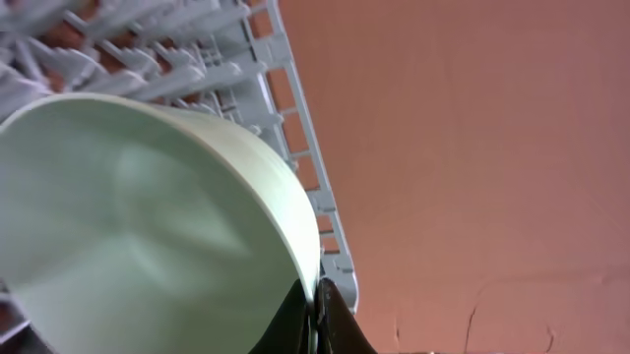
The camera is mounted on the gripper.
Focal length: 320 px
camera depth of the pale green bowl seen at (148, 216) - 140 mm
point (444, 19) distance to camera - 390 mm
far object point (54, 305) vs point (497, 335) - point (497, 335)
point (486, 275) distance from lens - 482 mm
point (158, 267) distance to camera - 145 mm
